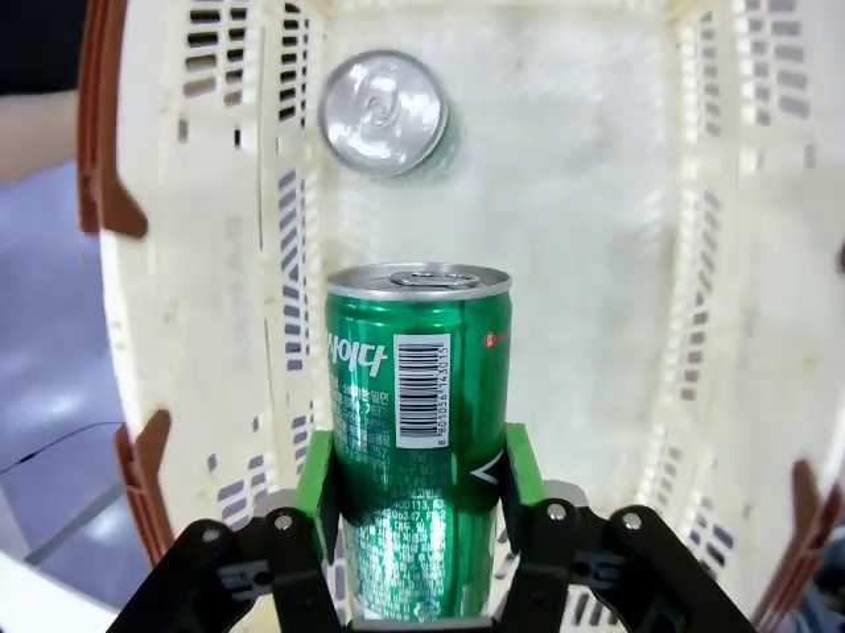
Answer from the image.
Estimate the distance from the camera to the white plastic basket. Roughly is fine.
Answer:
It's about 27 centimeters away.
